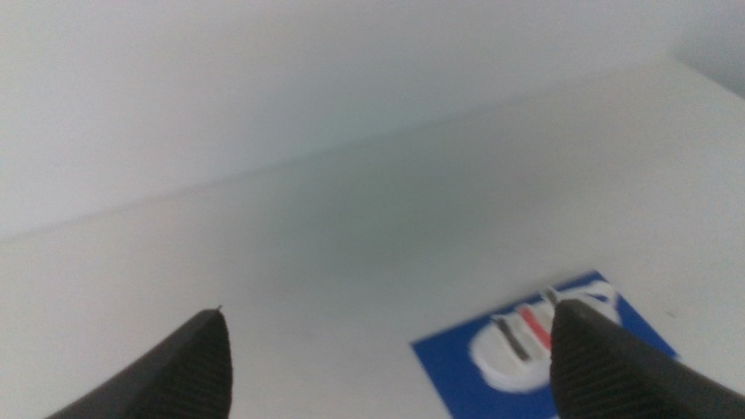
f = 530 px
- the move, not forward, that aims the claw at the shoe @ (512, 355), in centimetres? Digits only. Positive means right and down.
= [10.7, 19.2]
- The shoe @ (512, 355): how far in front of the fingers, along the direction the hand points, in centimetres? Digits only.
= 24.5
